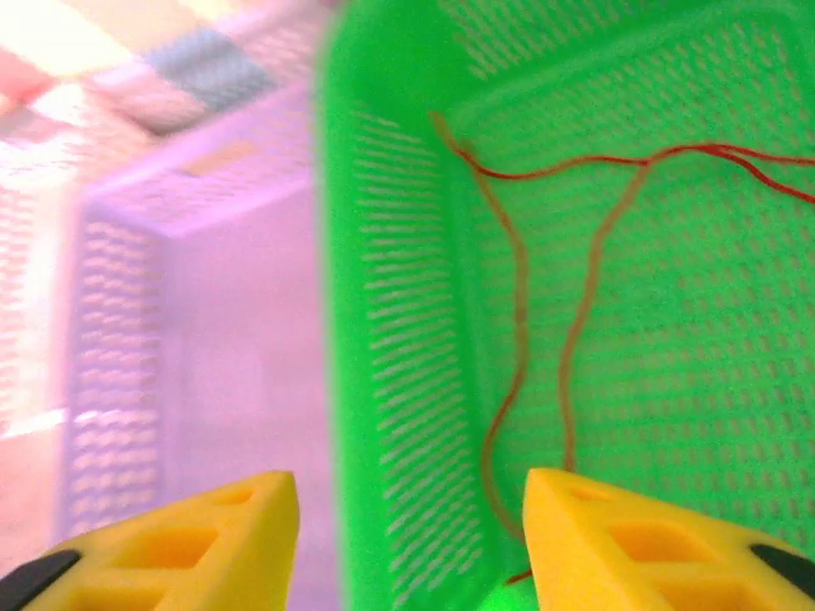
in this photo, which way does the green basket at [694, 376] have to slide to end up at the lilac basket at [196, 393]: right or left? left
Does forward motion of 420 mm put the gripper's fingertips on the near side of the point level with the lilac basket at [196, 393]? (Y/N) N
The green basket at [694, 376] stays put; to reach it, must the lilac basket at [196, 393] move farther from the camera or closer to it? closer
